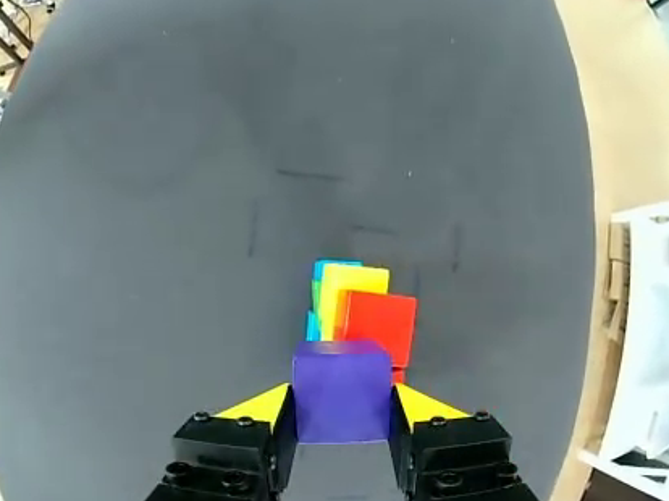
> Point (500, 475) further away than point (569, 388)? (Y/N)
N
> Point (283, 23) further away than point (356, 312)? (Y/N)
Y
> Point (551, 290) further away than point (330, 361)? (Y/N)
Y
